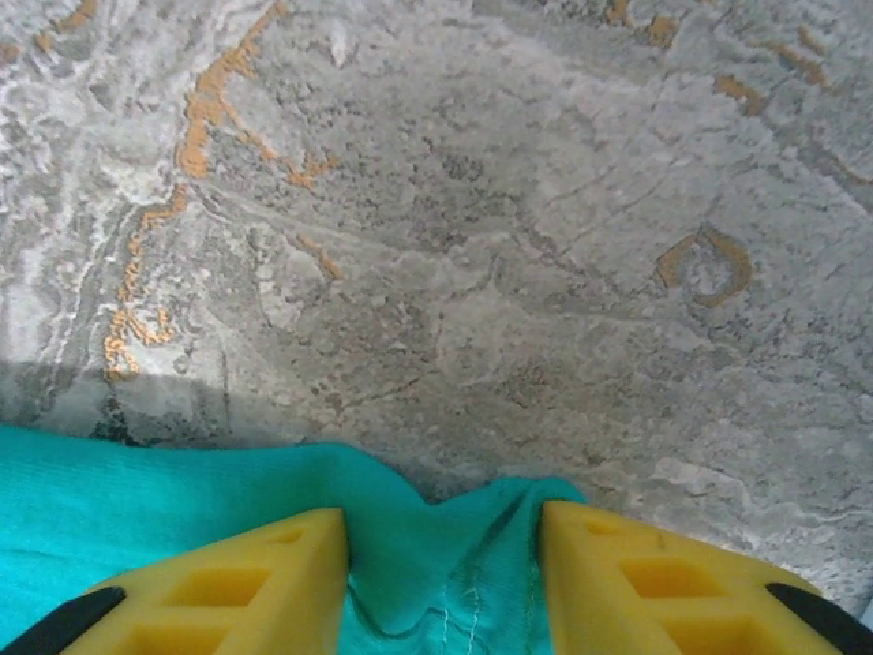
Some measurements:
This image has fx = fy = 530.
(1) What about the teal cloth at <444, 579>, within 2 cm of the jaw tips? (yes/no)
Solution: Yes.
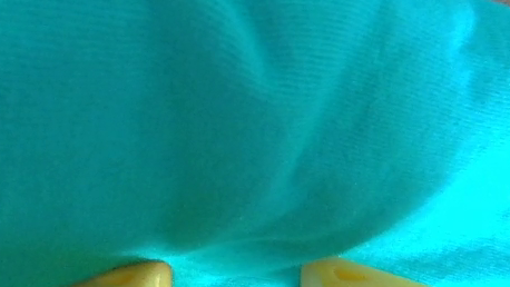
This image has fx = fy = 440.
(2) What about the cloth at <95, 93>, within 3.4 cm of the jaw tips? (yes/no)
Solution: No.
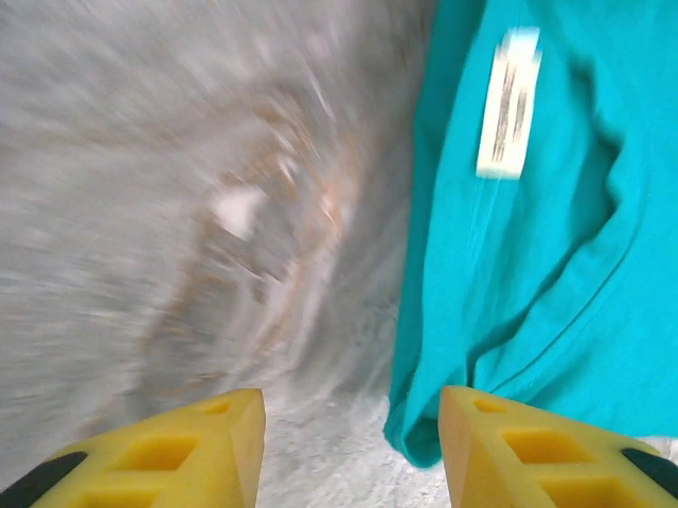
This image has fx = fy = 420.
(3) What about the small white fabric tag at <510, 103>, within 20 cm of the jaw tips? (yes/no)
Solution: Yes.
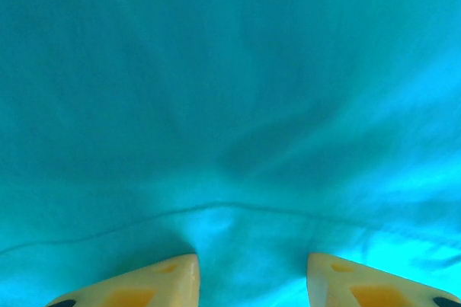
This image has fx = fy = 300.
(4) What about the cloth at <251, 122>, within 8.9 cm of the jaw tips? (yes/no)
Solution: Yes.
